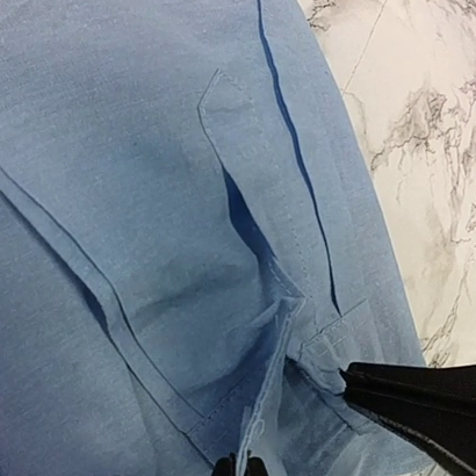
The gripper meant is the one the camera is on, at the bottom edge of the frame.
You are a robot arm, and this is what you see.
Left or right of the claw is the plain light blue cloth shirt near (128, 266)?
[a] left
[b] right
[a]
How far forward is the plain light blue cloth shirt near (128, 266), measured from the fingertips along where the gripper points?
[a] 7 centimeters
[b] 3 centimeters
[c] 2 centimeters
[b]
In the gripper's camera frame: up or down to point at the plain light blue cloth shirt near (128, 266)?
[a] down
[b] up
[b]
